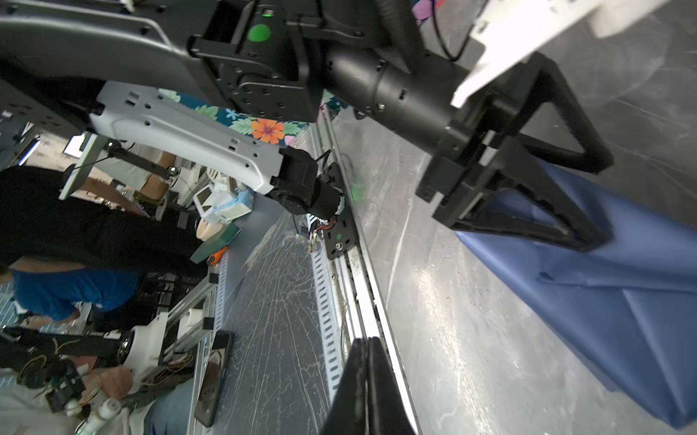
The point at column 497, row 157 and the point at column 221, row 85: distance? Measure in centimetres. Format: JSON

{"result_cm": 20.4}

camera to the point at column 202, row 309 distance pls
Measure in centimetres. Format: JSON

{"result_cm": 73.5}

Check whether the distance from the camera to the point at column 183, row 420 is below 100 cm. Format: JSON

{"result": true}

